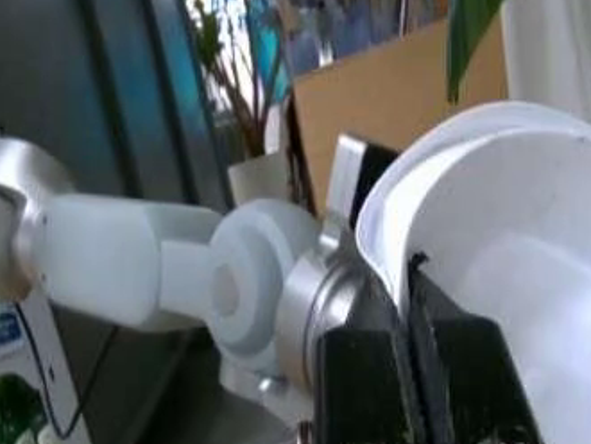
Tell me the distance from the camera to pixel (339,246). 36.5 cm
Distance from camera to pixel (70,239): does it exceed 100 cm? Reply YES or NO. NO
Report the point-to-point distance between pixel (298,264) and pixel (70,239). 23.6 cm
What's the distance from my viewpoint to pixel (47,337)? 105.6 cm
Roughly how much farther back than pixel (298,264) is pixel (142,307)? 8.7 cm
Of pixel (548,6) and pixel (113,292), which is a longer way from the camera? pixel (548,6)
In three-dimensional space, how far apart are pixel (113,292) and pixel (142,307)? 3.3 cm
Tell me the distance between pixel (548,6) and pixel (339,246). 48.9 cm
